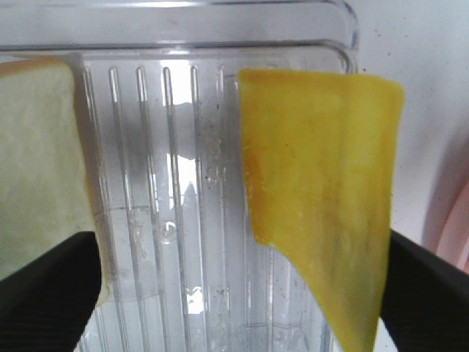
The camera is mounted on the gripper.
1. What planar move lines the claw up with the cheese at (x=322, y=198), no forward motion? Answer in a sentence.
For the TCP to aim directly at the cheese at (x=322, y=198), the required in-plane correction is 2.8 cm to the right and 2.1 cm up.
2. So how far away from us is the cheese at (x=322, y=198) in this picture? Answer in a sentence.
The range from the camera to the cheese at (x=322, y=198) is 11.3 cm.
